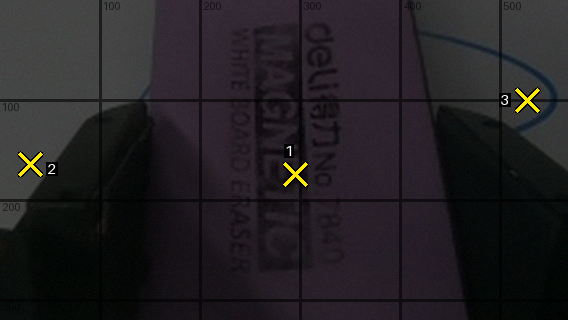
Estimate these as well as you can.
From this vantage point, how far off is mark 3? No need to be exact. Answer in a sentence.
In camera coordinates, mark 3 has a depth of 5 in.
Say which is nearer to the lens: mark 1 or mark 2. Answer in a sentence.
Weighing mark 1 against mark 2 for camera distance, the nearer is mark 1.
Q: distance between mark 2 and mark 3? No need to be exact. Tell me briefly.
Straight-line distance, mark 2 to mark 3: 5 in.
